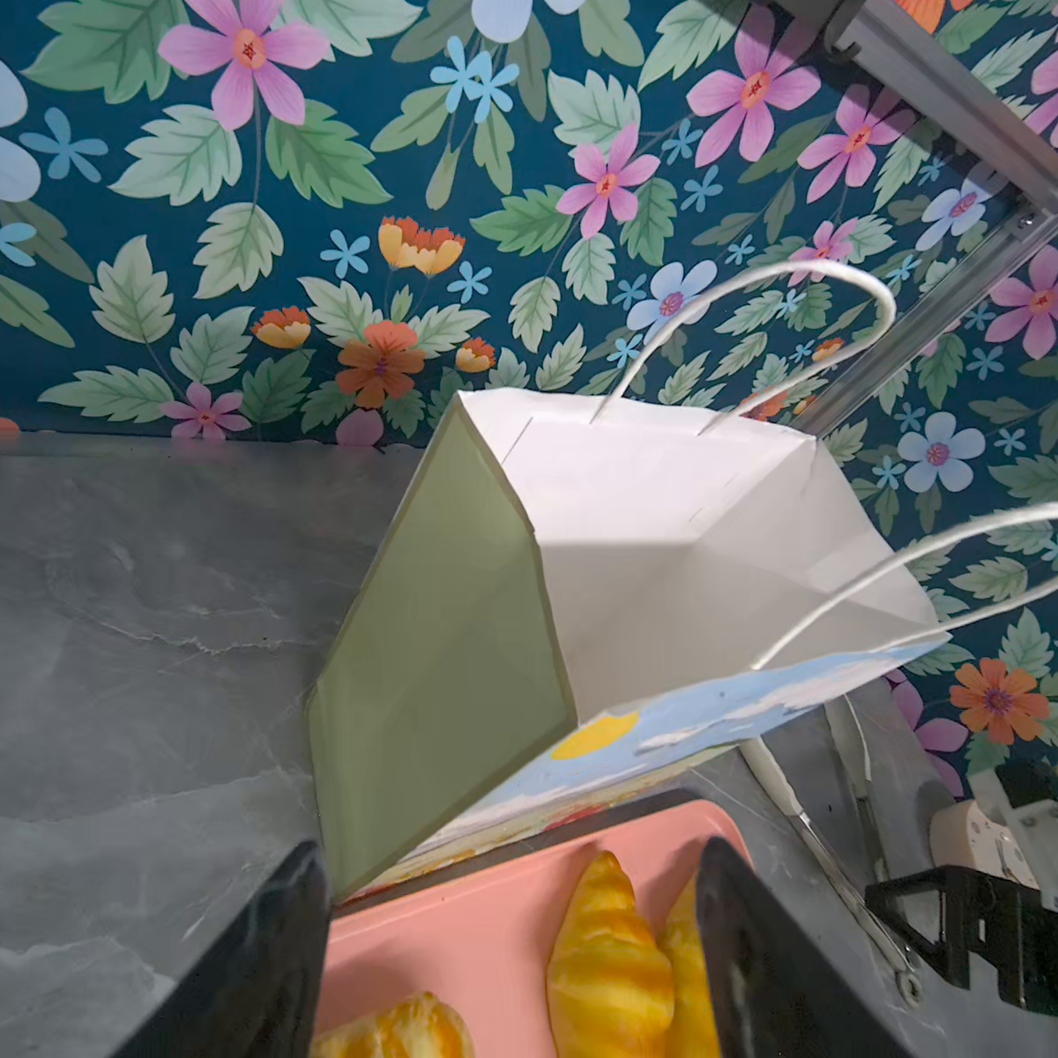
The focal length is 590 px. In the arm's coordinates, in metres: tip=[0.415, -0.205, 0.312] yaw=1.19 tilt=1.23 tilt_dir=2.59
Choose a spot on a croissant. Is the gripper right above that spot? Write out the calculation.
Croissant: pixel (607, 954)
Where the gripper would land: (248, 1029)
Offset right in the image ≈ 0.181 m
Offset up in the image ≈ 0.032 m
Image right, in the arm's axes = (cos(yaw), sin(yaw)) = (cos(1.19), sin(1.19)) = (0.372, 0.928)
Image up, in the arm's axes = (-sin(yaw), cos(yaw)) = (-0.928, 0.372)
Move = offset right · image right + offset up · image up = 0.181 · (0.372, 0.928) + 0.032 · (-0.928, 0.372) = (0.038, 0.180) m
Goal = tip + move = (0.415, -0.205) + (0.038, 0.180) = (0.453, -0.025) m
Length of the move = √(0.038² + 0.180²) = 0.184 m
Lined up (within 0.02 m)? 0.184 ≥ 0.02, so no
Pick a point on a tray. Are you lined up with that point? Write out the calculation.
Tray: pixel (457, 923)
Where the gripper would land: (248, 1029)
Offset right in the image ≈ 0.105 m
Offset up in the image ≈ 0.048 m
Image right, in the arm's axes = (cos(yaw), sin(yaw)) = (cos(1.19), sin(1.19)) = (0.372, 0.928)
Image up, in the arm's axes = (-sin(yaw), cos(yaw)) = (-0.928, 0.372)
Move = offset right · image right + offset up · image up = 0.105 · (0.372, 0.928) + 0.048 · (-0.928, 0.372) = (-0.005, 0.115) m
Goal = tip + move = (0.415, -0.205) + (-0.005, 0.115) = (0.410, -0.090) m
Length of the move = √((-0.005)² + 0.115²) = 0.115 m
Lined up (within 0.02 m)? 0.115 ≥ 0.02, so no
